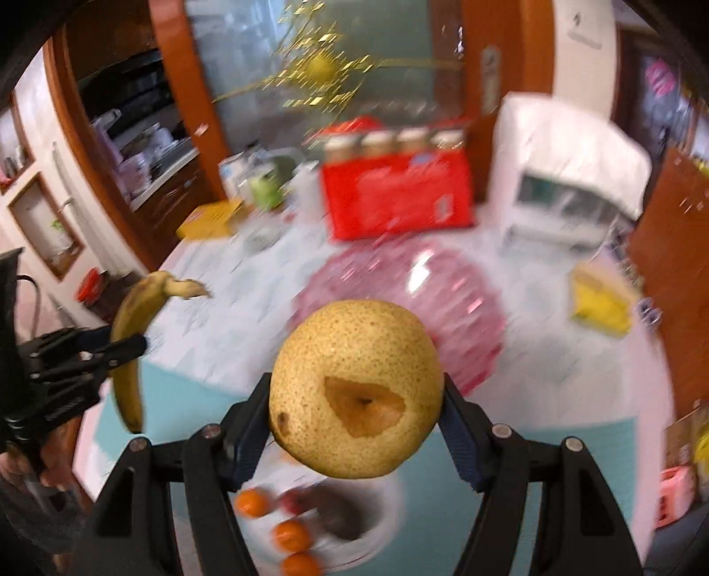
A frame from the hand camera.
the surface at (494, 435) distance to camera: 71 millimetres
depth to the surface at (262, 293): 477 millimetres
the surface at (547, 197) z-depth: 348 millimetres
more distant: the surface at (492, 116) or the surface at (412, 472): the surface at (492, 116)
